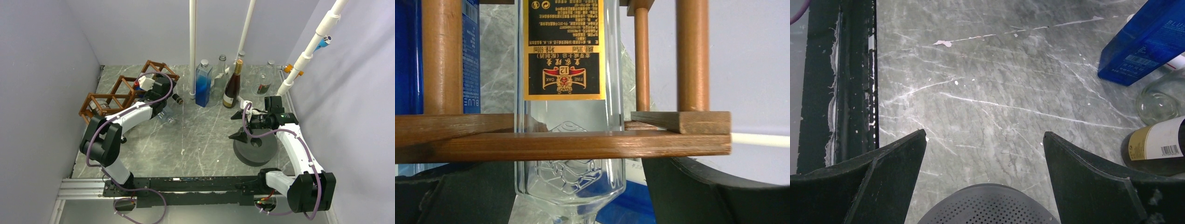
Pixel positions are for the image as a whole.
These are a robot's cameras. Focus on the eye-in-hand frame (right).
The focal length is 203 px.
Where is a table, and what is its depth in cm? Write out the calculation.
Pixel: (984, 135)
Endpoints: (879, 112), (1135, 108)
Apparent size = sqrt((1135 - 879)^2 + (112 - 108)^2) = 256 px
Real size: about 42.4 cm
Depth = focal length * real size / apparent size = 203 * 42.4 / 256 = 33.6 cm
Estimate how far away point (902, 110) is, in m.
0.330
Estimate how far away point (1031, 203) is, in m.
0.229
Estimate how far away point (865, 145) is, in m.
0.313
